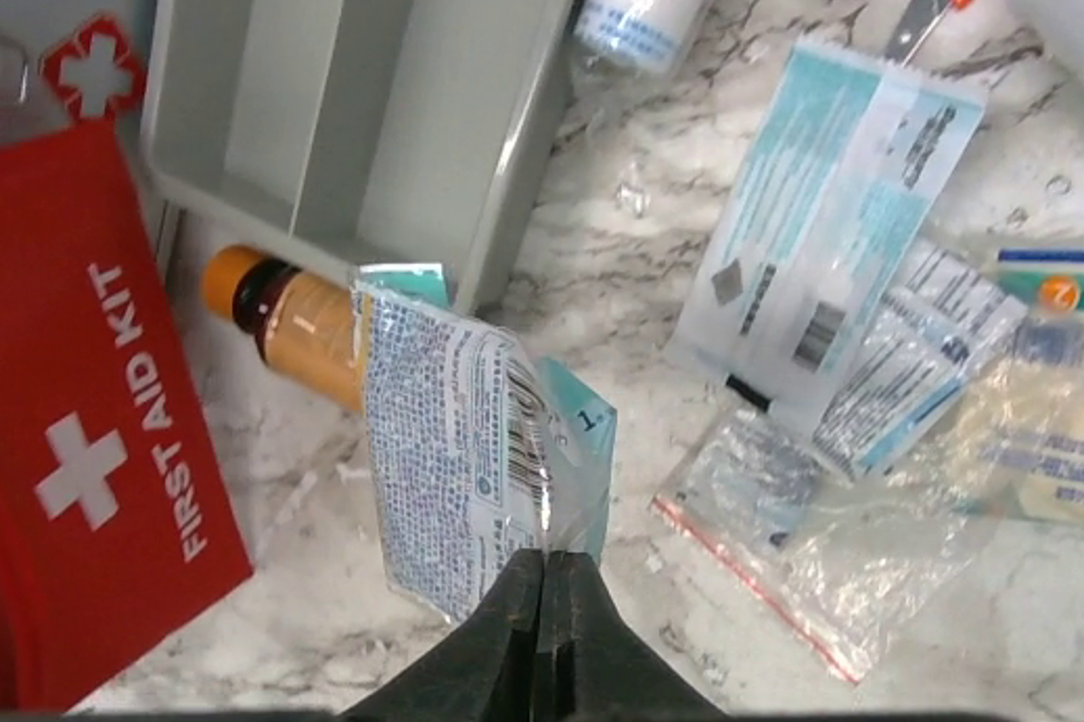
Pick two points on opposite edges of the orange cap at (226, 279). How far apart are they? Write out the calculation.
Real size ≈ 2.6 cm
Edge pixels: (210, 308), (246, 246)
Apparent size = sqrt((246 - 210)^2 + (308 - 246)^2) = 72 px
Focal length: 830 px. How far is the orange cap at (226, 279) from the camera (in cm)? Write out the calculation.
Depth = focal length * real size / apparent size = 830 * 2.6 / 72 = 30.0 cm
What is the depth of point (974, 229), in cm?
22.9
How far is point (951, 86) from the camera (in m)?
0.209
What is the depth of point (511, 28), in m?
0.262
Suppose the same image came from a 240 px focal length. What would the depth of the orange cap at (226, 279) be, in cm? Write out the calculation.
Depth = focal length * real size / apparent size = 240 * 2.6 / 72 = 8.7 cm
